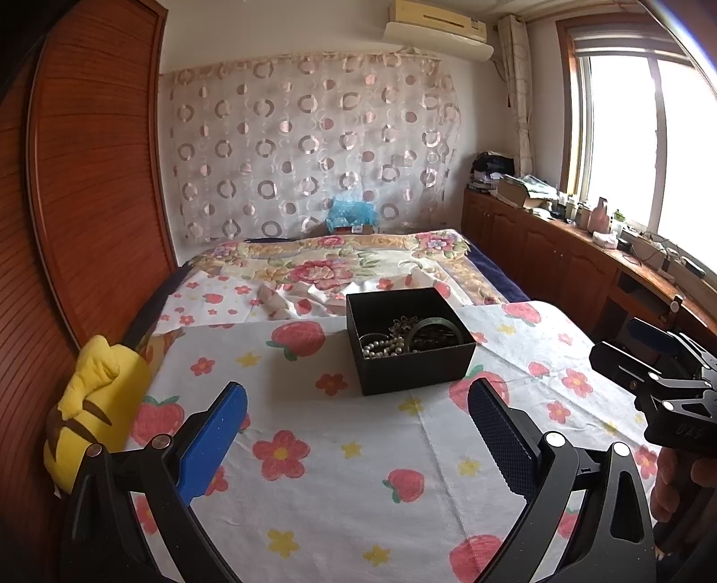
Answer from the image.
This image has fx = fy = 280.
Input: How much further from the lens than the spot at (341, 485) is the floral blanket at (350, 265)? Answer in cm.
Output: About 102 centimetres.
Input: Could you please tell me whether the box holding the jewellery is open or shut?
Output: The box is open, with the jewellery inside it visible.
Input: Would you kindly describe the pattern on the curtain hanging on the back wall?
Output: It has a pattern of rings and round dots.
Input: Compare the black open box at (410, 343) with point (436, 255): which one is closer to the camera?
Output: The black open box at (410, 343).
Input: need distance the floral blanket at (350, 265) to the curtain at (309, 153)
Answer in cm.
Output: About 113 centimetres.
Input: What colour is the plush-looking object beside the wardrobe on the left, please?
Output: Yellow with brown markings
